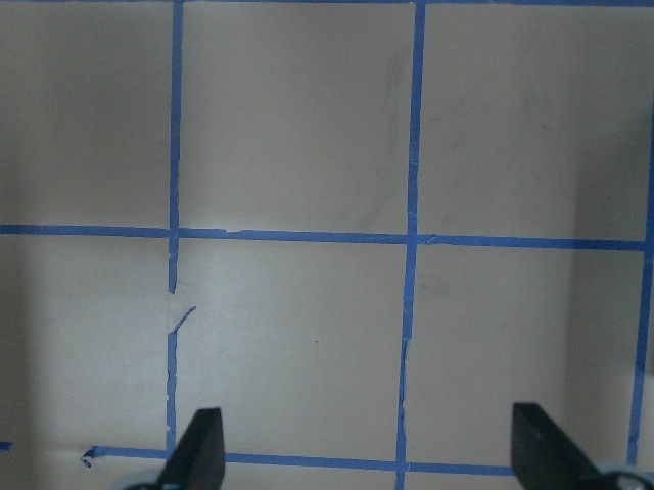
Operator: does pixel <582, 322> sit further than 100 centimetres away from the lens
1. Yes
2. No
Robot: 2
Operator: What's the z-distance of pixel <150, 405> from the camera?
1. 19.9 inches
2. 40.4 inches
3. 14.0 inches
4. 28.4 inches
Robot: 1
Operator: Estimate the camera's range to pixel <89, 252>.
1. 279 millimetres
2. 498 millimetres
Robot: 2
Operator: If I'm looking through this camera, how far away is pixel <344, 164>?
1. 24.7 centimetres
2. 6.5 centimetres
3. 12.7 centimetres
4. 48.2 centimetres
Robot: 4
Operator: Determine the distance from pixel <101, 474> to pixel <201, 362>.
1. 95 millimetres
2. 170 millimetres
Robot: 2
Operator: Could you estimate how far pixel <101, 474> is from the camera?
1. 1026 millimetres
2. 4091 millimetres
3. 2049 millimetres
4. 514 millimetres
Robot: 4
